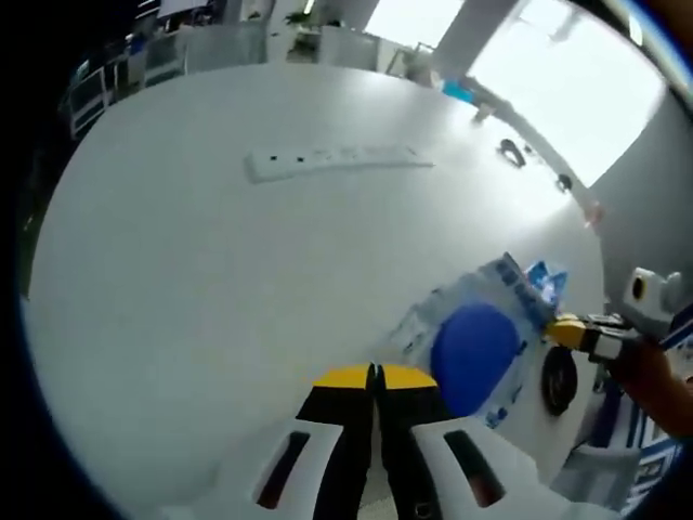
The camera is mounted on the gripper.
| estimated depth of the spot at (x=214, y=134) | 235 mm. |
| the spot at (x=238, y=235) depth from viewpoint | 184 mm. |
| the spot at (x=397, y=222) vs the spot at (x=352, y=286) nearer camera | The spot at (x=352, y=286). |
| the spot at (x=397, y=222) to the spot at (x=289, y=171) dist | 141 mm. |
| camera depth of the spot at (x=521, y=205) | 452 mm. |
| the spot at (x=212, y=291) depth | 153 mm. |
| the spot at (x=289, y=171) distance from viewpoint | 243 mm. |
